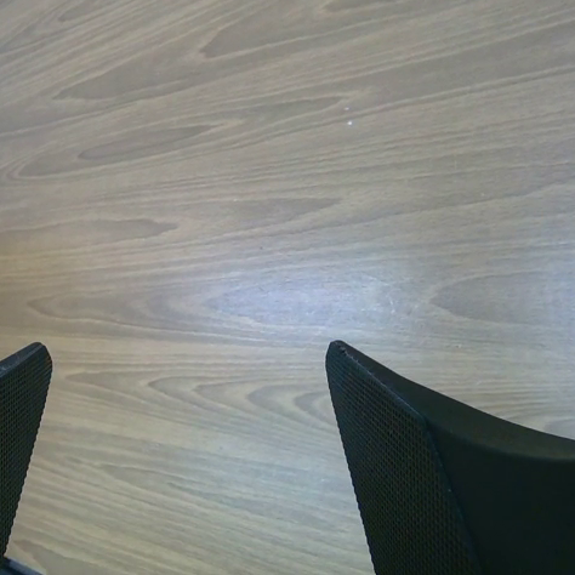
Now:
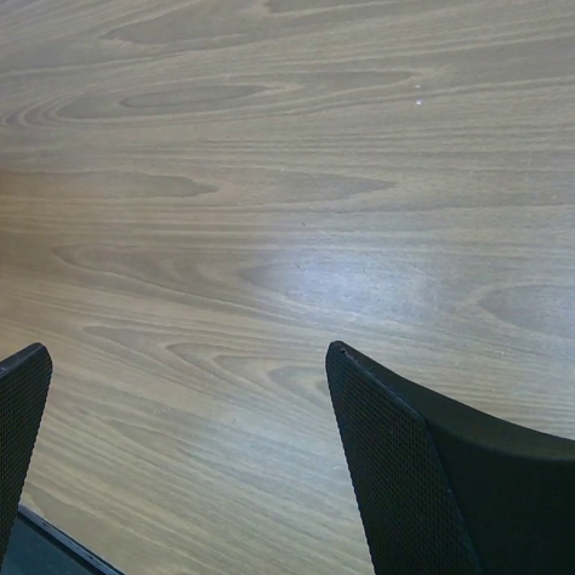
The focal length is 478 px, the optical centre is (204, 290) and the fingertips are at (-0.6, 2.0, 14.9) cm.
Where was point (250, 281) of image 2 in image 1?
[218, 309]
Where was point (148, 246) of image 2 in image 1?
[119, 289]
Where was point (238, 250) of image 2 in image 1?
[204, 281]
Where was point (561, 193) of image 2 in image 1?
[487, 190]
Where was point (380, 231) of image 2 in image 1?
[332, 245]
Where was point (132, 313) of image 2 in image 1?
[111, 355]
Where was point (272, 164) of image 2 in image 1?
[225, 196]
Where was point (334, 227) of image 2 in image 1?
[289, 247]
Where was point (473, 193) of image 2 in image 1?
[411, 199]
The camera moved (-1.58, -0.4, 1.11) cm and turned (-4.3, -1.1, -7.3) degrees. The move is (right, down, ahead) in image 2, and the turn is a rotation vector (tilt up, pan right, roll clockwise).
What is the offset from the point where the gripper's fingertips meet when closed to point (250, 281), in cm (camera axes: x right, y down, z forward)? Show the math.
Same point in image 1: (218, 309)
Lens distortion: small
Corrected for the turn = (218, 309) rotated by (4.3, 1.1, 7.3) degrees = (227, 275)
Shift in x = 227 - 250 = -23 px
Pixels from centre = 227 - 204 = 23 px
Depth = (focal length · move right - pixels from centre · move ahead) / shift = (478 · (-1.58) - 23 · 1.11) / (-23) = (-755.24 - 25.53) / (-23) = -780.77 / (-23) = 33.9 cm
Right of the camera = (x - centre x) · depth / focal length = (250 - 204) · 33.9 / 478 = 3.3 cm
Down from the camera = (y - centre y) · depth / focal length = (281 - 290) · 33.9 / 478 = -0.6 cm
From the fingertips = (right, down, depth) - fingertips = (3.3, -0.6, 33.9) - (-0.6, 2.0, 14.9) = (3.9, -2.6, 19.0) cm
Is that point where the fingertips would close? no
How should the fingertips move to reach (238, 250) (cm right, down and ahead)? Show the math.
Same point in image 1: (204, 281)
Lens distortion: small
Corrected for the turn = (204, 281) rotated by (4.3, 1.1, 7.3) degrees = (217, 246)
Shift in x = 217 - 238 = -21 px
Pixels from centre = 217 - 204 = 13 px
Depth = (focal length · move right - pixels from centre · move ahead) / shift = (478 · (-1.58) - 13 · 1.11) / (-21) = (-755.24 - 14.43) / (-21) = -769.67 / (-21) = 36.7 cm
Right of the camera = (x - centre x) · depth / focal length = (238 - 204) · 36.7 / 478 = 2.6 cm
Down from the camera = (y - centre y) · depth / focal length = (250 - 290) · 36.7 / 478 = -3.1 cm
From the fingertips = (right, down, depth) - fingertips = (2.6, -3.1, 36.7) - (-0.6, 2.0, 14.9) = (3.2, -5.1, 21.8) cm
Is that point where the fingertips would close? no
